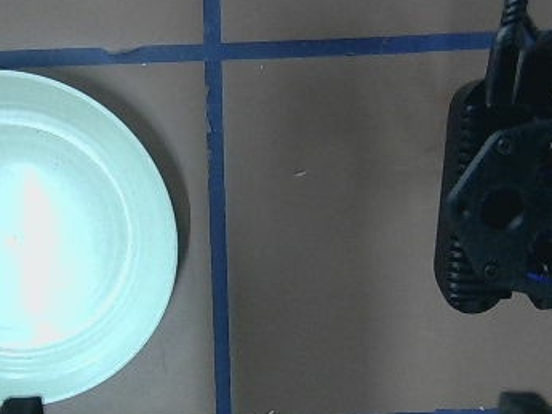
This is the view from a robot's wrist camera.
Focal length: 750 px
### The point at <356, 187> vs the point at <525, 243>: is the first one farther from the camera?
Yes.

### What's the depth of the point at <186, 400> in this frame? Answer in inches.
18.9 inches.

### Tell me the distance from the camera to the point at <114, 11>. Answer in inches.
16.8 inches.

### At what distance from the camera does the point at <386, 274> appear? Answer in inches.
18.7 inches.

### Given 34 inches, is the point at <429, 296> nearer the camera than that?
Yes.

